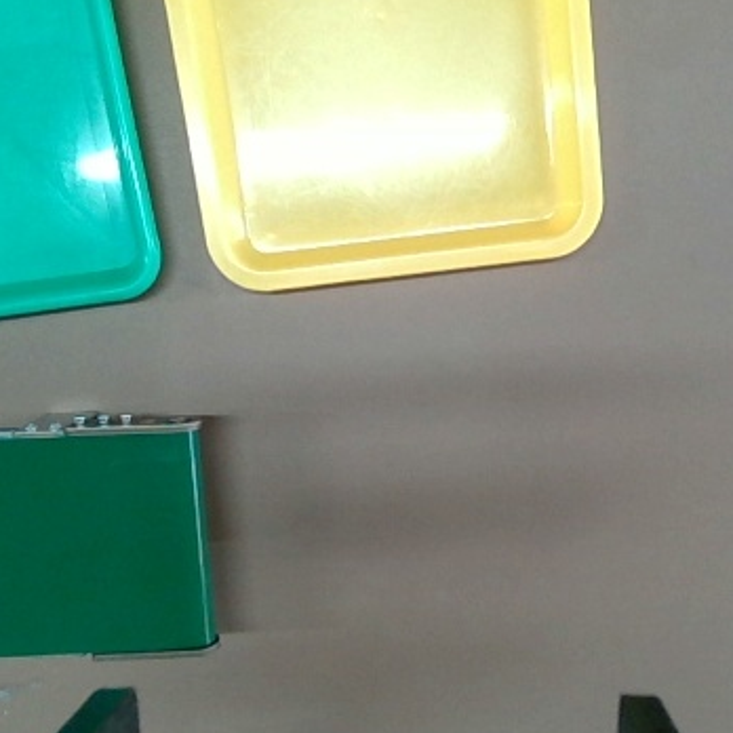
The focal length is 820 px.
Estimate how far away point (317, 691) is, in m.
0.63
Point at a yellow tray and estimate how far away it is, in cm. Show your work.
Position in the image: (380, 91)
Endpoints: (184, 103), (592, 75)
Apparent span = √((592 − 184)² + (103 − 75)²) = 409 px
True span ≈ 26.1 cm
Distance from the camera = focal length × true span ÷ apparent span = 820 × 26.1 ÷ 409 = 52.3 cm
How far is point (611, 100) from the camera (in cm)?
55.4
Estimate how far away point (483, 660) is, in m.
0.64
